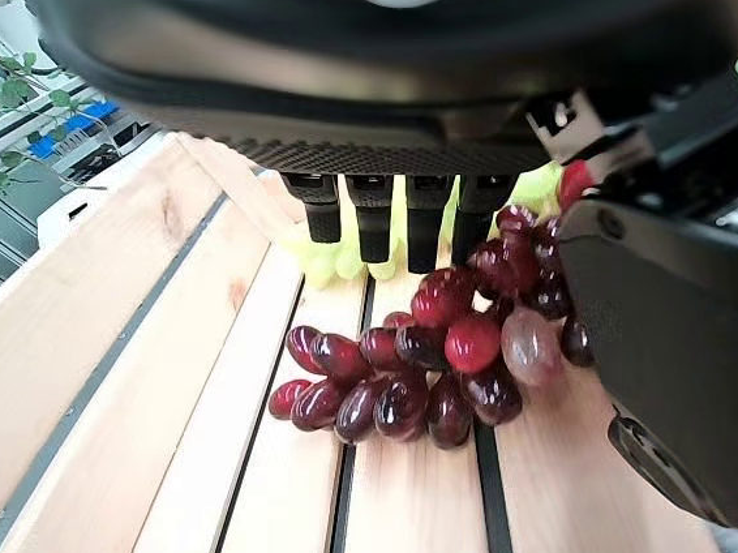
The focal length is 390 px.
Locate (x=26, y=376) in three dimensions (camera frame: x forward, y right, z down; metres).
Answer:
(0.212, -0.177, 0.052)

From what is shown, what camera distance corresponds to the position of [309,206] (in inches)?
5.61

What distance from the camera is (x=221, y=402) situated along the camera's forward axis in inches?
10.15

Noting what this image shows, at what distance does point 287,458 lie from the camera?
19.7 cm

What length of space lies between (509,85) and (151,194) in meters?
0.32

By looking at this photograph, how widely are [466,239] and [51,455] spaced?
232 millimetres

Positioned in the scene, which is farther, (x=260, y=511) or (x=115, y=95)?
(x=260, y=511)

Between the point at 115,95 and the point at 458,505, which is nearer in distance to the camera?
the point at 115,95

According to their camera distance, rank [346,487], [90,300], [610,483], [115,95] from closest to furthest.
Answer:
[115,95] → [610,483] → [346,487] → [90,300]

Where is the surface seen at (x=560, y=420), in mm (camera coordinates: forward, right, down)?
(148, 74, 56)

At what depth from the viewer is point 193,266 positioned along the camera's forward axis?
1.043 feet

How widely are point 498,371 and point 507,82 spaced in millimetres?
128

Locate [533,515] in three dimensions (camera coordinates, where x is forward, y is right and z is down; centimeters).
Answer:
(13.0, 5.7, 8.2)

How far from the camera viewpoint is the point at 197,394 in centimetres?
27.7

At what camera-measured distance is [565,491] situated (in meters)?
0.13

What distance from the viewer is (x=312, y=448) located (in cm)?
19.4

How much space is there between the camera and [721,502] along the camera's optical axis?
0.06m

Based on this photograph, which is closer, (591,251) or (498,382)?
(591,251)

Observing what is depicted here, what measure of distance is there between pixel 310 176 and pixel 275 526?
15.3 cm

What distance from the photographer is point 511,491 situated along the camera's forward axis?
5.46 inches

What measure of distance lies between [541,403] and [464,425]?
0.03m

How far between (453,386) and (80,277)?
234 mm

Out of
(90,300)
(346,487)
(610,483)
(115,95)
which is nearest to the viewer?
(115,95)
